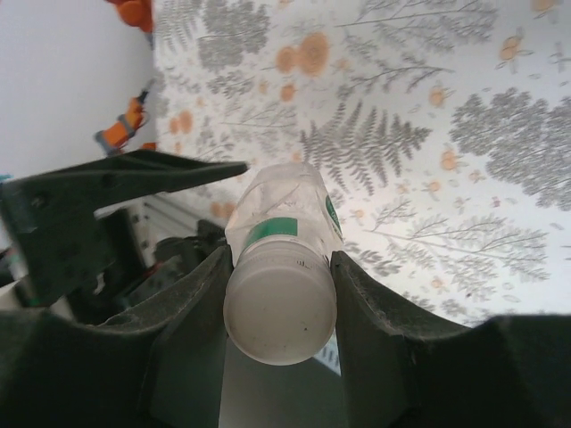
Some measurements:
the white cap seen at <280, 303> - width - 0.039 m
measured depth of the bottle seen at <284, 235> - 0.140 m
